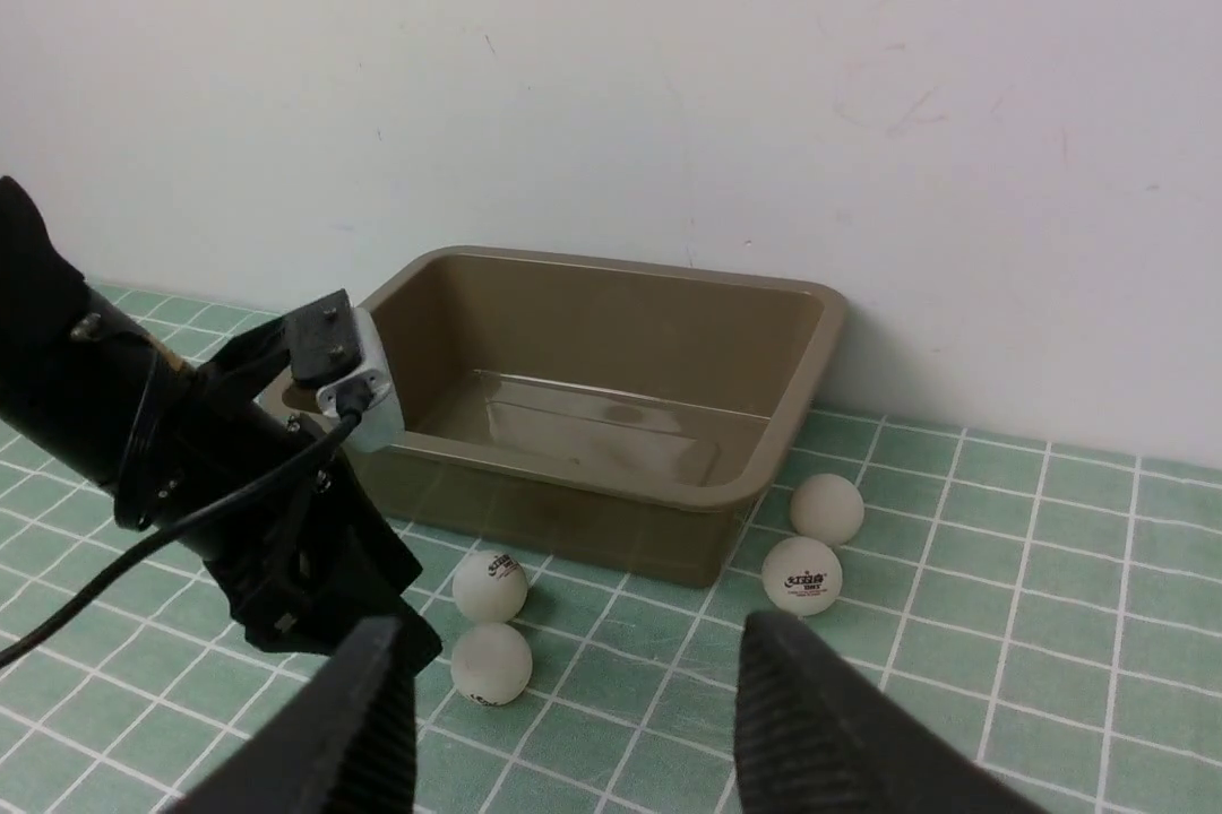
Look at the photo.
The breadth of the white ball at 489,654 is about 4.0 centimeters.
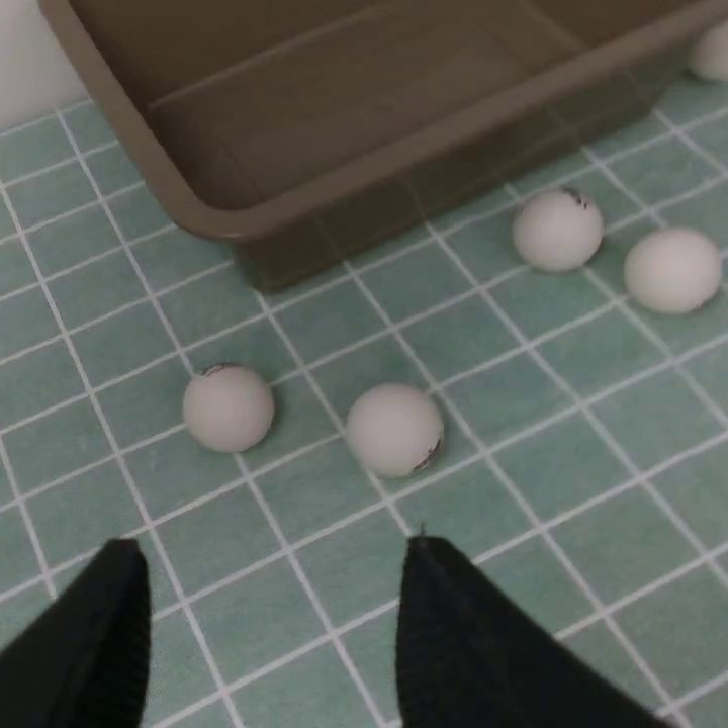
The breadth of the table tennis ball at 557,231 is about 4.2 centimeters.
